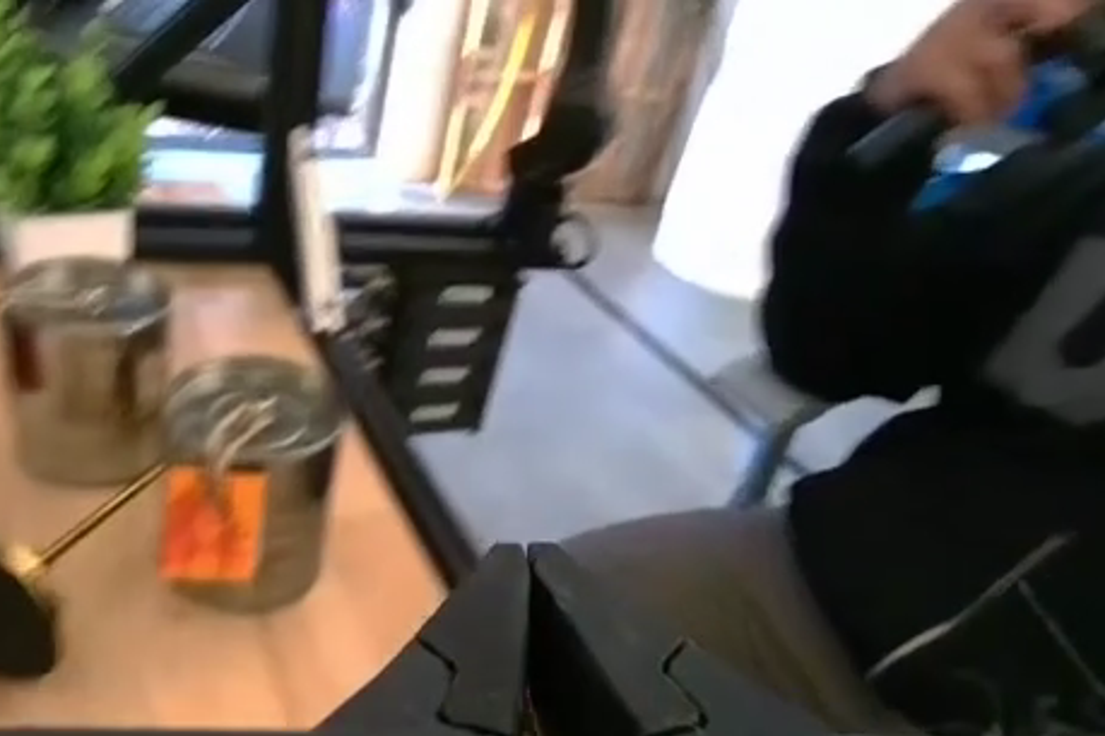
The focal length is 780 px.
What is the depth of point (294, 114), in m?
0.57
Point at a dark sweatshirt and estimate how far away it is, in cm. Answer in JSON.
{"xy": [1014, 299], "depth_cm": 59.4}
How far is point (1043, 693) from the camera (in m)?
0.54
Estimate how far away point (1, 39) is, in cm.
44.1
